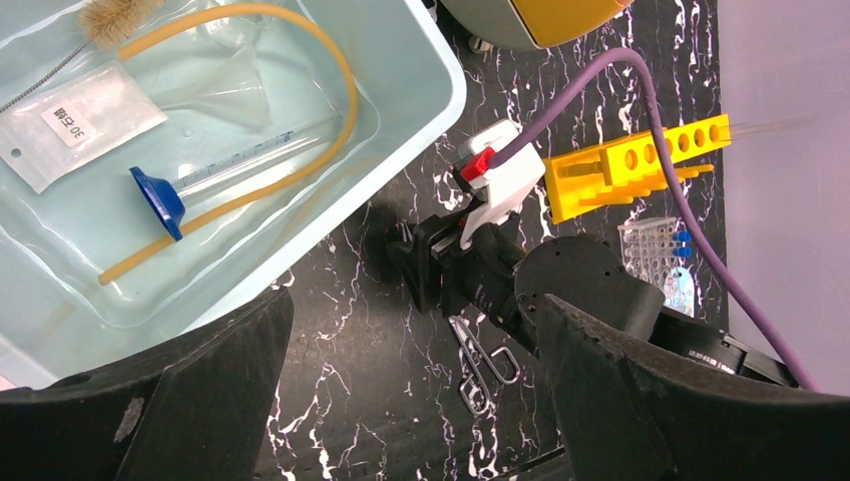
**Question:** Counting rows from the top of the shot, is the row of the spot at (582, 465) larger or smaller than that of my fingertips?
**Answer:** Larger

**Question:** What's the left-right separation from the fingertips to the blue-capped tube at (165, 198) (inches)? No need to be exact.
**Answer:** Left: 7in

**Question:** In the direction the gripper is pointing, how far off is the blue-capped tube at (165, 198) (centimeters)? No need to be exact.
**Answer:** Around 13cm

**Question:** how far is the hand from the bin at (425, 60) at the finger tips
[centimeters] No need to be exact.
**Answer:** Around 20cm

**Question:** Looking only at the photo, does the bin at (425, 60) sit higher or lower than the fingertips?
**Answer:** Higher

